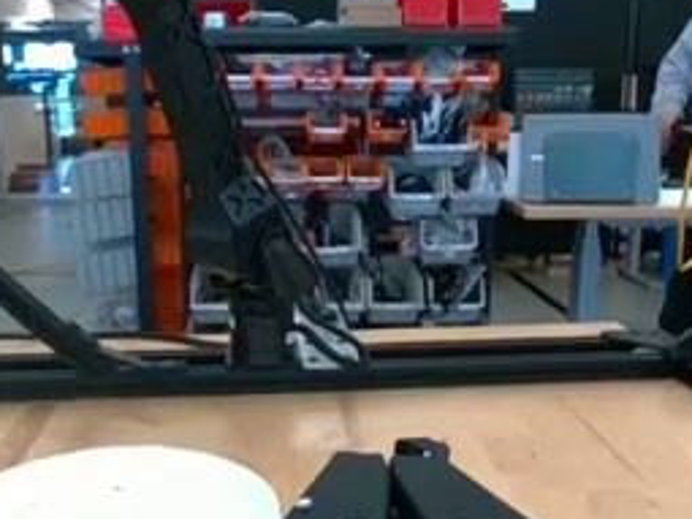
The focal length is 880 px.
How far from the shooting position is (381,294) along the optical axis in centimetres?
233.3

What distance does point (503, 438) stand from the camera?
2.110 ft

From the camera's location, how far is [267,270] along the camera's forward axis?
2.363 ft

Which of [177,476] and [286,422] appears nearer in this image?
[177,476]

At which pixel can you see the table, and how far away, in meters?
(620, 482), 0.573 meters

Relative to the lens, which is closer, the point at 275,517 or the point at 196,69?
the point at 275,517

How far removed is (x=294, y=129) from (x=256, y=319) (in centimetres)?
165.7

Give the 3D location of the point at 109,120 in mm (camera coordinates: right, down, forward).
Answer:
(-741, -429, 2736)

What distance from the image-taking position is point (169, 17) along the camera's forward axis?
2.083 ft

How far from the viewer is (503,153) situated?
2406mm

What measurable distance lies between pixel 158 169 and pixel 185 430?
2.084m

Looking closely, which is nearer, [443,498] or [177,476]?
[443,498]

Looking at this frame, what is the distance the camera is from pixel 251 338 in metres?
0.744

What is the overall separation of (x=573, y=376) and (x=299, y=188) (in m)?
1.527

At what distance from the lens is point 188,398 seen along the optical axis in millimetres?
724

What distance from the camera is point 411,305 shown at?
230.4 centimetres

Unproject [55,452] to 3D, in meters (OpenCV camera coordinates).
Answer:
(-0.210, 0.139, 0.614)

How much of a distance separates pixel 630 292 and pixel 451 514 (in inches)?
146.92
